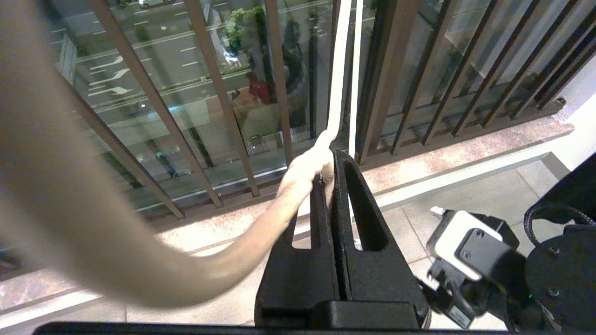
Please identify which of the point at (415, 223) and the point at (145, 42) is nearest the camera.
point at (145, 42)

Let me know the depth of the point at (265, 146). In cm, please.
89.9

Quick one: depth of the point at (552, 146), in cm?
123.0

